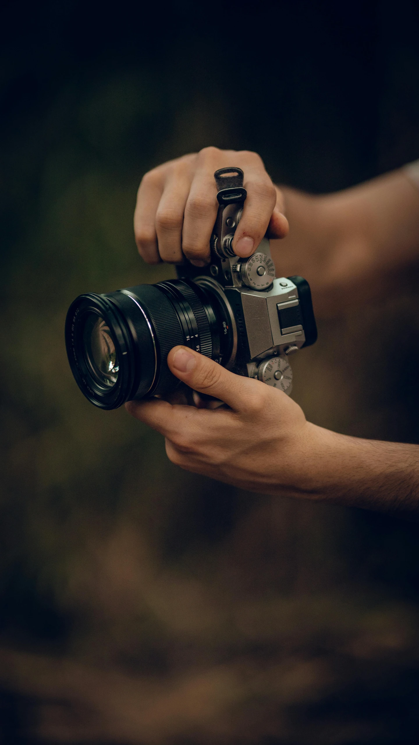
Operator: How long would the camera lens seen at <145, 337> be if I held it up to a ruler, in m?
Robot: 0.11 m
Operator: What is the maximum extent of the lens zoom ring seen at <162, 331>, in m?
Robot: 0.07 m
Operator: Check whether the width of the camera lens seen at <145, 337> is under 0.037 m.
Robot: No
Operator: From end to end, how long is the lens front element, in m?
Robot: 0.05 m
